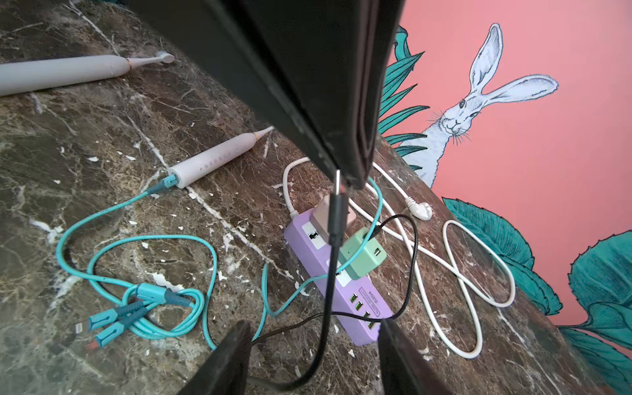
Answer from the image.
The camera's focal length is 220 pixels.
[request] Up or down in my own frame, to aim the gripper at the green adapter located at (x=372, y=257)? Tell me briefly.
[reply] It's down.
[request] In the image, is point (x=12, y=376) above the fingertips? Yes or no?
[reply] No.
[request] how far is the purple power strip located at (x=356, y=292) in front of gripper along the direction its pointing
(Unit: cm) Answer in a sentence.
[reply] The along-axis distance from the fingertips to the purple power strip located at (x=356, y=292) works out to 12.4 cm.
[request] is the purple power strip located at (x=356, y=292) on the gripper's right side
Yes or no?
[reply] Yes
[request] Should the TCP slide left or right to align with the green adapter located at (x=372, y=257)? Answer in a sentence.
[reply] To reach the green adapter located at (x=372, y=257), the hand has to go right.
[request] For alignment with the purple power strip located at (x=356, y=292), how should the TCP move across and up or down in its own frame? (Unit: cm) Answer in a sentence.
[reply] Move the gripper 4.9 cm to the right and 11.3 cm down.
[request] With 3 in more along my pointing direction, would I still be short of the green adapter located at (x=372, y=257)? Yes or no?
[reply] Yes
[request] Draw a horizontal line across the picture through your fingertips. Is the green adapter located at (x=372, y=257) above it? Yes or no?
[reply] Yes.
